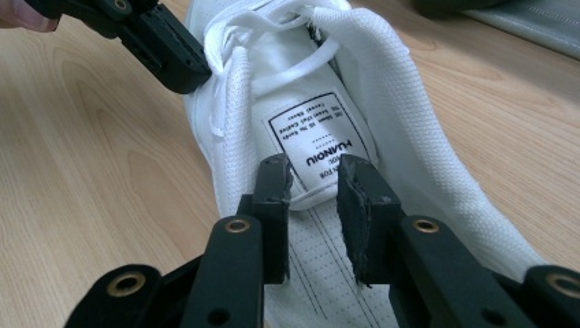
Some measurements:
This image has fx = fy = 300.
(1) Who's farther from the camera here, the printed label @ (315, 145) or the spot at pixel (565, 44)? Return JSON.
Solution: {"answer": "spot at pixel (565, 44)"}
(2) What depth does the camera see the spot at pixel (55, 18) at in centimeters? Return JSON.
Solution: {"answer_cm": 12.7}
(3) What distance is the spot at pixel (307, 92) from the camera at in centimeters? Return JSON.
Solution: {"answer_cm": 14.5}
